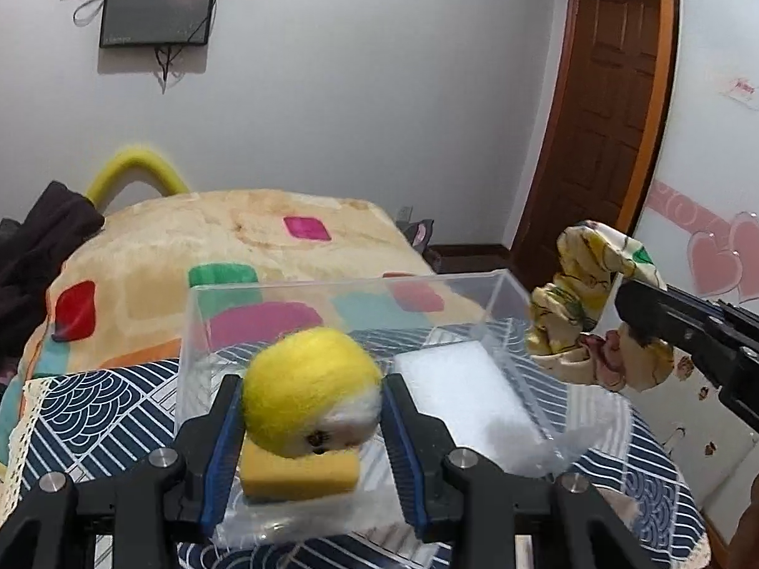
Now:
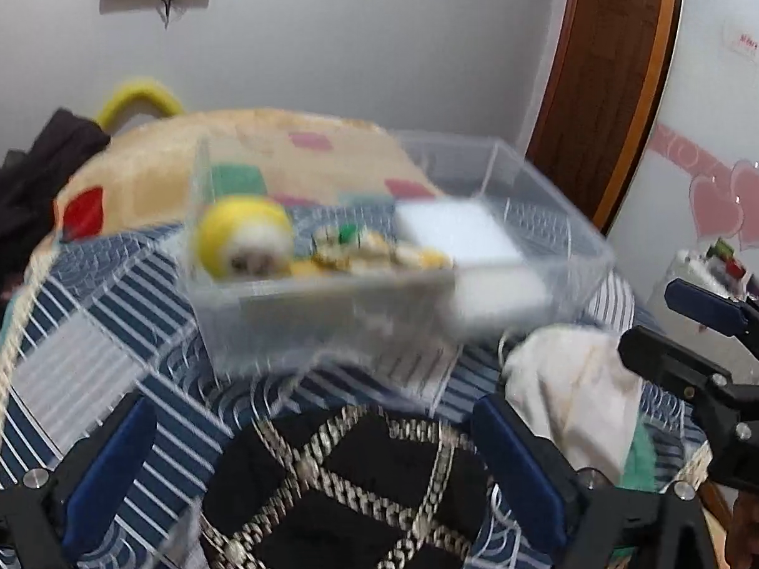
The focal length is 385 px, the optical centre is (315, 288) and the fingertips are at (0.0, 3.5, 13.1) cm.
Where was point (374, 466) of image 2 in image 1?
out of view
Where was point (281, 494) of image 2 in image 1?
out of view
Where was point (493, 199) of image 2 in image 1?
[494, 325]
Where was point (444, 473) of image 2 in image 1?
out of view
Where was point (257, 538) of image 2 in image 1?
out of view
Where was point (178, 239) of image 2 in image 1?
[173, 385]
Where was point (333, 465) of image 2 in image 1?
out of view
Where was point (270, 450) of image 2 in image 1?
out of view
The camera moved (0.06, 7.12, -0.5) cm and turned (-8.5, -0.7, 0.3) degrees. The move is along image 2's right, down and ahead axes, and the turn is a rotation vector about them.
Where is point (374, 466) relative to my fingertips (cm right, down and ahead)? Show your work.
Same point in image 1: out of view, so can't triangulate
Estimated depth ≈ 13.0 cm
Right of the camera ≈ 2.2 cm
Down from the camera ≈ 6.6 cm
Offset = (right, down, depth) - fingertips = (2.2, 6.6, 13.0) - (0.0, 3.5, 13.1) = (2.2, 3.1, -0.1) cm
Between the fingers? no
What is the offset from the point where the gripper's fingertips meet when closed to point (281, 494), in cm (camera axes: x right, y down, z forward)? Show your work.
Same point in image 1: out of view, so can't triangulate
Estimated depth ≈ 13.0 cm
Right of the camera ≈ -1.3 cm
Down from the camera ≈ 7.8 cm
Offset = (right, down, depth) - fingertips = (-1.3, 7.8, 13.0) - (0.0, 3.5, 13.1) = (-1.3, 4.3, -0.1) cm
Between the fingers? no
